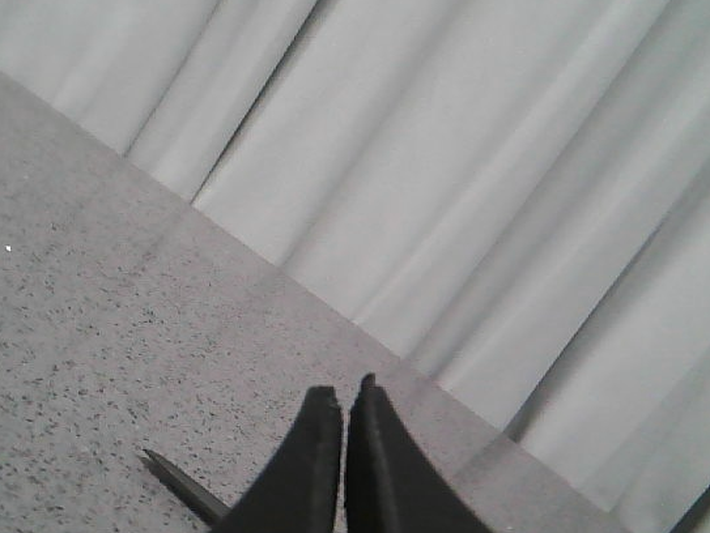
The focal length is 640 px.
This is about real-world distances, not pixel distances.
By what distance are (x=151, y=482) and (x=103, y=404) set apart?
0.142ft

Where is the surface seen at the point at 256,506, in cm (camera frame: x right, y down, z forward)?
(-1.1, 2.8, 7.6)

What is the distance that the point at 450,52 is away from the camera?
23.80 inches

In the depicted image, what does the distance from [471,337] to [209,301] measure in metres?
0.306

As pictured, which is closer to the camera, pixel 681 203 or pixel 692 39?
pixel 692 39

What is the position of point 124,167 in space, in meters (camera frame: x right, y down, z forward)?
(-0.205, -0.088, 0.572)

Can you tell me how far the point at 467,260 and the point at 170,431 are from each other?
0.393m

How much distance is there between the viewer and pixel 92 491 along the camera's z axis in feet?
0.779

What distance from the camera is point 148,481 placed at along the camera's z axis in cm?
26.2

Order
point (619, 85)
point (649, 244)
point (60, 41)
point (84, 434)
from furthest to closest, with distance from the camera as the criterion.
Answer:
point (649, 244), point (619, 85), point (60, 41), point (84, 434)

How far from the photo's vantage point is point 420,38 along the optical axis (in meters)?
0.582

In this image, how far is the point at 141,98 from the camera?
1.909 ft

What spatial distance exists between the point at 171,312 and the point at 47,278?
81 millimetres

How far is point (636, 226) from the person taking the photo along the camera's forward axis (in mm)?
634

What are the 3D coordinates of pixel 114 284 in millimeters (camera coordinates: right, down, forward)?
(-141, 10, 379)

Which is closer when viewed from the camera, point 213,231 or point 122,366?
point 122,366

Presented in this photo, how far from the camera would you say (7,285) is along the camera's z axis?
30.8 cm

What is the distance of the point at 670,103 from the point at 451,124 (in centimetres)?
19.9

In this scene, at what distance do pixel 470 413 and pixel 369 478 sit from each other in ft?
1.971

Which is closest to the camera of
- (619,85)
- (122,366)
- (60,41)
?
(122,366)

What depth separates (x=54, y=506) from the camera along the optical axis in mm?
221

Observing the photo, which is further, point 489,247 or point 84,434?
point 489,247

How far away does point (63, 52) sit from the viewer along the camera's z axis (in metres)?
0.575
